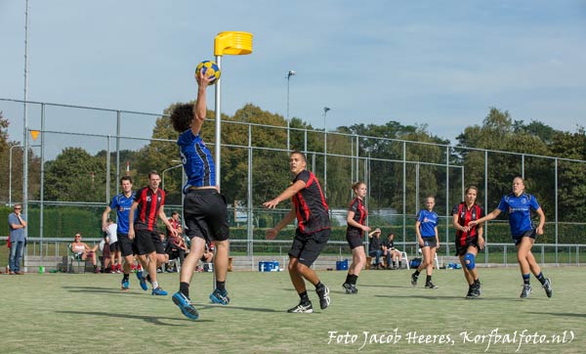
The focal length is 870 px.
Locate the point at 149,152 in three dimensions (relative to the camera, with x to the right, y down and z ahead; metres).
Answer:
(-4.51, -0.78, 27.27)

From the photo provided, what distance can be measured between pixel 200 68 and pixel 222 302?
2913mm

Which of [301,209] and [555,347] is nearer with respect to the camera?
[555,347]

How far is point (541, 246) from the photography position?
38469 millimetres

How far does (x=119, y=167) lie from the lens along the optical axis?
85.2 ft

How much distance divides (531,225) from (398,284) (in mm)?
5154

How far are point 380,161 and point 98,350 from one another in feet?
96.0

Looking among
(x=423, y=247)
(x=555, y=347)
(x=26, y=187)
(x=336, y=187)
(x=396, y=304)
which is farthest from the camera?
(x=336, y=187)

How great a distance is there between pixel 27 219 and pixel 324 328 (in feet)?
56.7

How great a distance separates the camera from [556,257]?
3897 centimetres

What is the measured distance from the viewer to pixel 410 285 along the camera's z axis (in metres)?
18.1

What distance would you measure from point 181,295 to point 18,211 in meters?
15.5

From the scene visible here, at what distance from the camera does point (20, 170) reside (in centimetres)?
2580

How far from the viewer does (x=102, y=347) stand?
6727mm

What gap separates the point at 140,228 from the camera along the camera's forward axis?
13797 mm

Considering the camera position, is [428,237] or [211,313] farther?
[428,237]

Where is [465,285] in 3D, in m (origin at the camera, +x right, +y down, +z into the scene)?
(3.60, 2.25, 18.06)

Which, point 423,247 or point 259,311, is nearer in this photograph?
point 259,311

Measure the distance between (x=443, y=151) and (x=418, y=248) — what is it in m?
7.02

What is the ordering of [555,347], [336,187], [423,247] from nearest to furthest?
1. [555,347]
2. [423,247]
3. [336,187]

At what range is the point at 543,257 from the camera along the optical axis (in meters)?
38.1

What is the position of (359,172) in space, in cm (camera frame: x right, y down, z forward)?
(271, -18, 3506)

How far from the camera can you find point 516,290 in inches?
621
